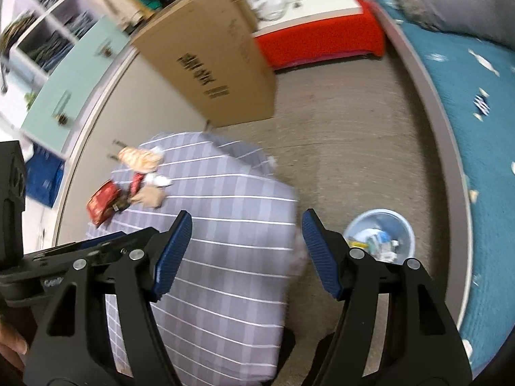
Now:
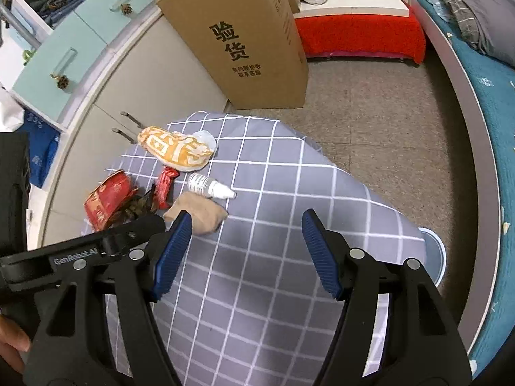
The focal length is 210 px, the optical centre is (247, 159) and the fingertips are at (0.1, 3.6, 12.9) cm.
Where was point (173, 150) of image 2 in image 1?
[137, 161]
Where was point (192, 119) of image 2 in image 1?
[155, 139]
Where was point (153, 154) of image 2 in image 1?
[128, 166]
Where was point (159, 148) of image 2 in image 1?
[129, 161]
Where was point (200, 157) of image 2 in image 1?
[152, 162]
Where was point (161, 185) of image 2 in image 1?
[132, 184]
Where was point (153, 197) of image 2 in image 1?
[130, 193]
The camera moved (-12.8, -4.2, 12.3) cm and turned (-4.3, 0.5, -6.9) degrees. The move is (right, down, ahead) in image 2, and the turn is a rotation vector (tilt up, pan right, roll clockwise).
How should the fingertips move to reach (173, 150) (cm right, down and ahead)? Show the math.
Match in image 1: (137, 161)
Lens distortion: too large to triangulate
Depth by eye: about 26.2 cm
Right of the camera: about -9.7 cm
Down from the camera: about -1.2 cm
Offset = (right, down, depth) - fingertips = (-9.7, -1.2, 26.2) - (0.1, 3.6, 12.9) = (-9.8, -4.8, 13.3) cm
Between the fingers? no
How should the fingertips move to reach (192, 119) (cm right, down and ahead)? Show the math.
Match in image 1: (155, 139)
Lens distortion: too large to triangulate
Depth by eye: about 32.9 cm
Right of the camera: about -8.9 cm
Down from the camera: about -6.6 cm
Offset = (right, down, depth) - fingertips = (-8.9, -6.6, 32.9) - (0.1, 3.6, 12.9) = (-9.0, -10.2, 20.0) cm
Between the fingers? no
